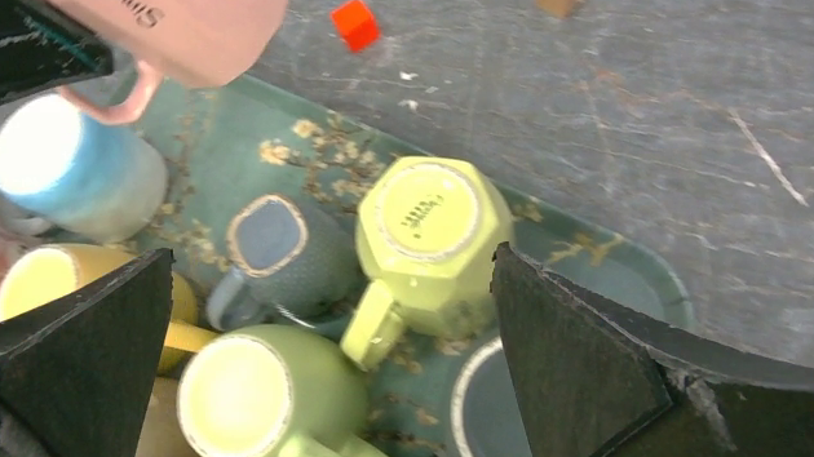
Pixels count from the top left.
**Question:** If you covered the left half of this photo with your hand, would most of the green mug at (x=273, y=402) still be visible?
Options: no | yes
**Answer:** no

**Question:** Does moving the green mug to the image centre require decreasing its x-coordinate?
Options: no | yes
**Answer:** no

